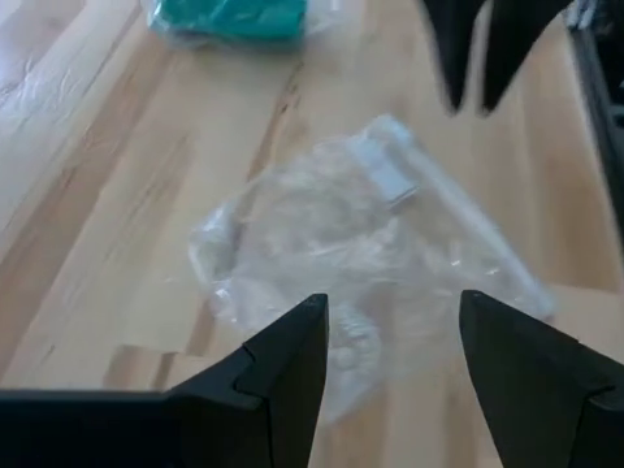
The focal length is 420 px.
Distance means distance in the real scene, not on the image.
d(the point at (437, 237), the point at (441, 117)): 10.4 cm
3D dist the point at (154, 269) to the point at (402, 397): 14.4 cm
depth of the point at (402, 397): 20.0 cm
